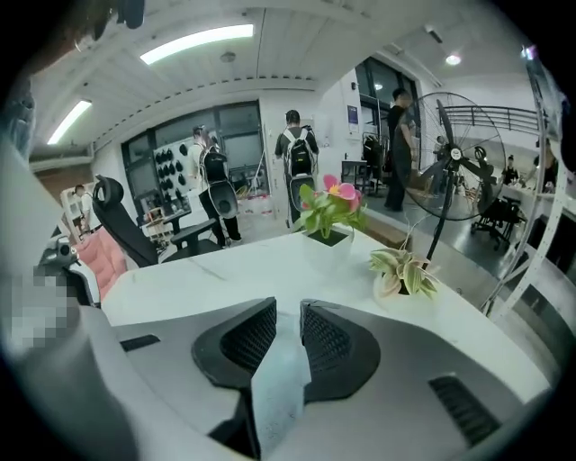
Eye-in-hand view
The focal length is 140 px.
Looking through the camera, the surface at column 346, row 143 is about 2.64 metres away.
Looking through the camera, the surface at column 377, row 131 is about 2.90 metres away.
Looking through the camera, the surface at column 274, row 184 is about 2.39 metres away.
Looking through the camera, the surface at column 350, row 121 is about 2.45 metres away.
